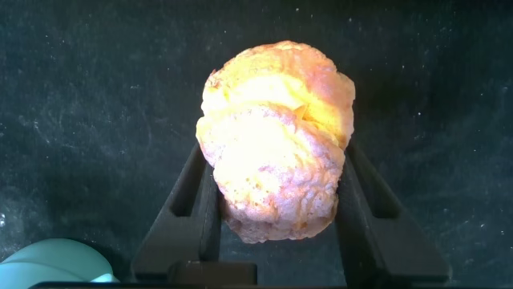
<question>Estimate how far from the lens the rough brown round bun at <275, 125> is. (Unit: centimeters)</question>
<answer>~7.8 centimeters</answer>
<question>Can you tell whether the rough brown round bun at <275, 125> is broader than 2.1 centimeters?</question>
<answer>yes</answer>
